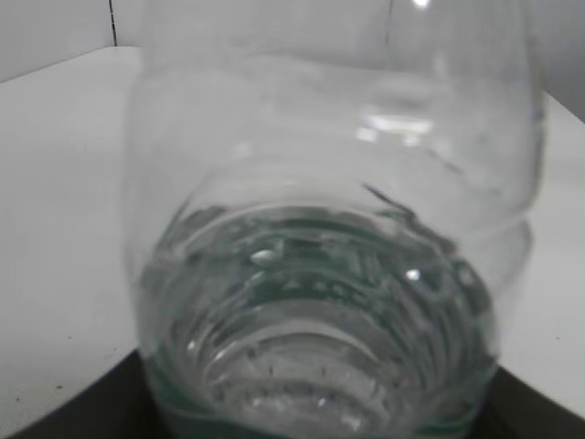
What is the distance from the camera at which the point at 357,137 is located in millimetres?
381

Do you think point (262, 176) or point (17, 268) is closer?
point (17, 268)

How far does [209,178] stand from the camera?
30.1 centimetres

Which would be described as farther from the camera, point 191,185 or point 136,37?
point 136,37

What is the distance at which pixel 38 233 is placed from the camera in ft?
0.78

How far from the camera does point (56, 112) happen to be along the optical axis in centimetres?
39.1

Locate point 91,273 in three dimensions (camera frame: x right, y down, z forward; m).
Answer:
(-0.095, 0.033, 0.214)

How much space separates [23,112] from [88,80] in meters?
0.10

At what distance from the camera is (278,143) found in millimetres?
361

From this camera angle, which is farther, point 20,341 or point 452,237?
point 452,237

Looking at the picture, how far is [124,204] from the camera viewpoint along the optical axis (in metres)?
0.27

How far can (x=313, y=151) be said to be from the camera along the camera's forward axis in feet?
1.15

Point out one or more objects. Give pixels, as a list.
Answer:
- bottle (328, 237)

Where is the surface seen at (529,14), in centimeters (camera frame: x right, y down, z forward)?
(27.5, -22.1, 52.7)

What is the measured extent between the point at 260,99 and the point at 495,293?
0.951 ft

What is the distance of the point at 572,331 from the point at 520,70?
42.4 cm

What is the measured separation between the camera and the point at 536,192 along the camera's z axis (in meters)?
0.31

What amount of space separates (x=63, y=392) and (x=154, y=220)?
0.366 ft
